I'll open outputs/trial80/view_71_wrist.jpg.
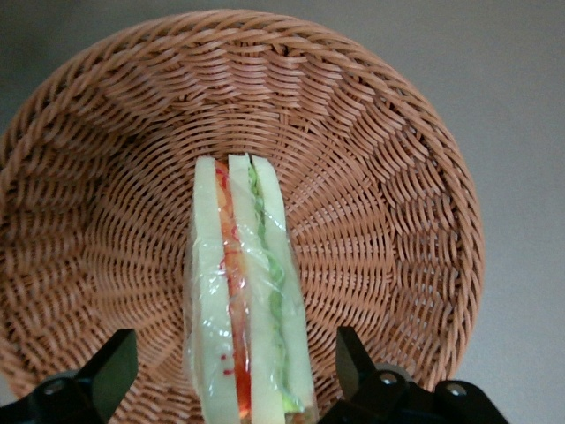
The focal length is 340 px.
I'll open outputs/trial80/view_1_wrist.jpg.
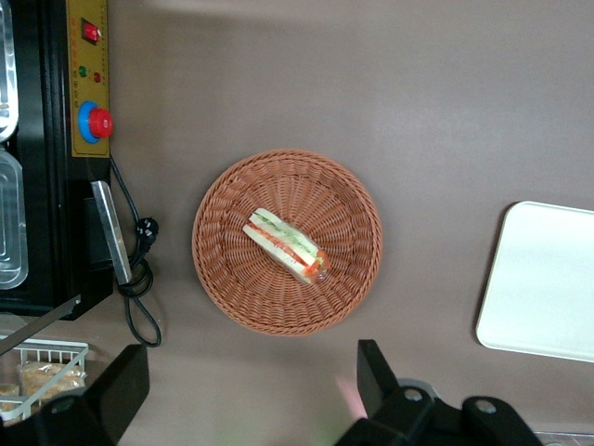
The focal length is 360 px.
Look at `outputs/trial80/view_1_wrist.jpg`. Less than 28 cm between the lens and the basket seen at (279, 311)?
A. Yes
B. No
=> B
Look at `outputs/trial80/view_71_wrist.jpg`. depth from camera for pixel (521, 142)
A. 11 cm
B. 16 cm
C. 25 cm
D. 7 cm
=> C
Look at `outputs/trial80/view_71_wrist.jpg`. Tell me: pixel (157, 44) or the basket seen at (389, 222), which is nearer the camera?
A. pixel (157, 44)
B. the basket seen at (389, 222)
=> A
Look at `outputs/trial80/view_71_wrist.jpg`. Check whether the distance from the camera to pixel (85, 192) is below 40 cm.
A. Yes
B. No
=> A
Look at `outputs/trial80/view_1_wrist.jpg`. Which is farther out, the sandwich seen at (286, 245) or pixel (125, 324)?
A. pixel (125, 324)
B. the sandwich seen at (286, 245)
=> A
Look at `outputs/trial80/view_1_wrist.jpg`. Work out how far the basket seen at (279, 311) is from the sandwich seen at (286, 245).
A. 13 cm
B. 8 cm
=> A
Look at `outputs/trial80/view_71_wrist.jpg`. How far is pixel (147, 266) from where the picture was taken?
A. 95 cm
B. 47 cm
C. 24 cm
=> C
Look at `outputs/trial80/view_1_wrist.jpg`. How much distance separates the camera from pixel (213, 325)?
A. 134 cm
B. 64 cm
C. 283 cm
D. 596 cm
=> B
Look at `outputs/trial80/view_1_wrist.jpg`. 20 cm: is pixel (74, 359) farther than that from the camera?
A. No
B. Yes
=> B
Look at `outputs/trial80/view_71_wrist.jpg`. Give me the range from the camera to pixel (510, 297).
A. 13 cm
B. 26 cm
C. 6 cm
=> B
